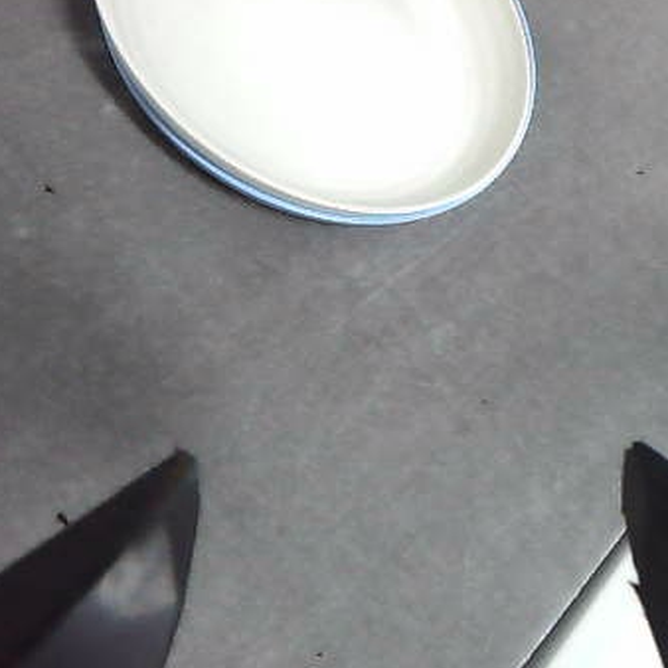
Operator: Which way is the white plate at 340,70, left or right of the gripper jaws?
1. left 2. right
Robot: 1
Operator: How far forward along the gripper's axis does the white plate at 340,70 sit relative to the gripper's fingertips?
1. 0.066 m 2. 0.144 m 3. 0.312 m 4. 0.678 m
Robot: 3
